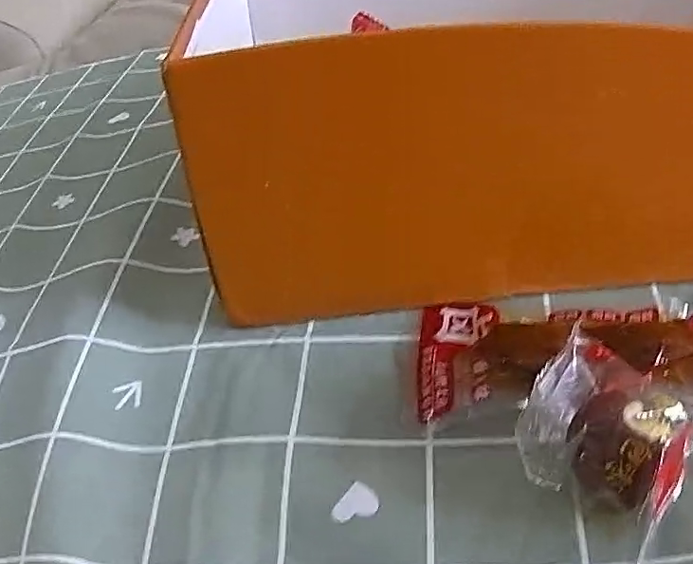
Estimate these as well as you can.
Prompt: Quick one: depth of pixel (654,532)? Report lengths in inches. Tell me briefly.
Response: The distance between the lens and pixel (654,532) is 7.5 in.

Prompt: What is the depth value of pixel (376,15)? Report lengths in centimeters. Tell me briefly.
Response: Relative to the camera, pixel (376,15) sits at a depth of 40.3 cm.

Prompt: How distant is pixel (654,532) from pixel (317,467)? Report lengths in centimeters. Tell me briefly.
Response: The Euclidean distance from pixel (317,467) to pixel (654,532) measures 11.0 cm.

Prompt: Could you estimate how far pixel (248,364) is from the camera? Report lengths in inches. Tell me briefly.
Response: From the lens, pixel (248,364) is about 10.5 in away.

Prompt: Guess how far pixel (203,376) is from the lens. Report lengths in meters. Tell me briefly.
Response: The estimated depth of pixel (203,376) from the camera is 0.265 m.

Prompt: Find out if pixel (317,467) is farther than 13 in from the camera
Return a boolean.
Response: false

